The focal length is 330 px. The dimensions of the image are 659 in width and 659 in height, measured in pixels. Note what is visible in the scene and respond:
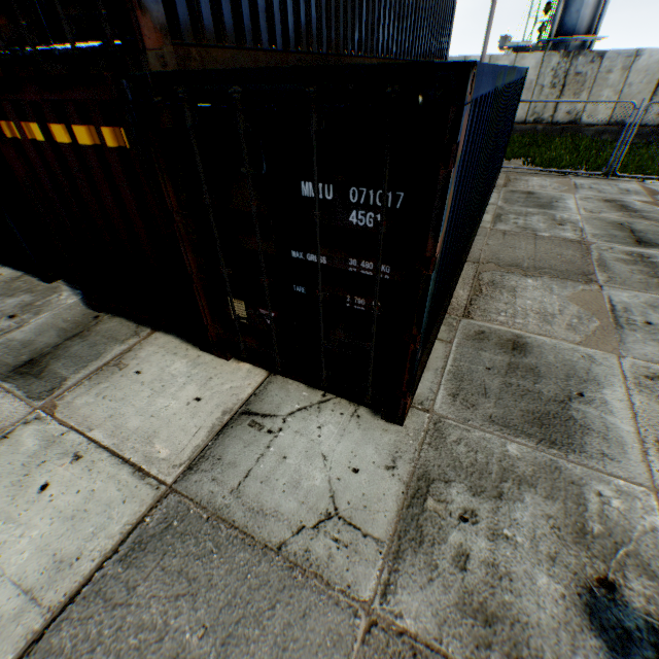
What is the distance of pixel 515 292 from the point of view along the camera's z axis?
5.56 metres

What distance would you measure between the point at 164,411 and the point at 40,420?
1341 millimetres

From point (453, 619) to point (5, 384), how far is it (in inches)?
212

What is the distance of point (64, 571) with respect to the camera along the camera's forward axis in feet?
8.28

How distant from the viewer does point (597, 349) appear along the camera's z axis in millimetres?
4402

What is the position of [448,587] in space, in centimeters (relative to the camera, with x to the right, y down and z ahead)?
(87, 188, 240)

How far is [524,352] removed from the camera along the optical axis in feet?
14.4

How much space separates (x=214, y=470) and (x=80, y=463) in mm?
1344

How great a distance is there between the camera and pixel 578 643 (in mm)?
2156

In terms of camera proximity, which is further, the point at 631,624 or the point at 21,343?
the point at 21,343

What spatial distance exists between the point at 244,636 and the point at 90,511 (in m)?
1.73

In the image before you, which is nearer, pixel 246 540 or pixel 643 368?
pixel 246 540

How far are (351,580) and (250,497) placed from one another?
1.06m

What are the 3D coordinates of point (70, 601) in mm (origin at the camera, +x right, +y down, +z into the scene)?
(-1870, 1966, 2379)

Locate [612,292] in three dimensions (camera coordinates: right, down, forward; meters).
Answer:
(4.72, -0.61, 5.50)

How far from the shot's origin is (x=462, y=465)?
314 centimetres

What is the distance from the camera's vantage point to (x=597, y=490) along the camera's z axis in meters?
2.93

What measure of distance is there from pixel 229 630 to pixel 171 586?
547 mm

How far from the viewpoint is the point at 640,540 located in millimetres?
2619

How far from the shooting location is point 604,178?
11203 mm

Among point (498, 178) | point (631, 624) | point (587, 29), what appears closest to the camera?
point (631, 624)

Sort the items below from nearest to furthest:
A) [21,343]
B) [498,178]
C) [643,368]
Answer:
[643,368], [21,343], [498,178]

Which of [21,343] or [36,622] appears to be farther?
[21,343]
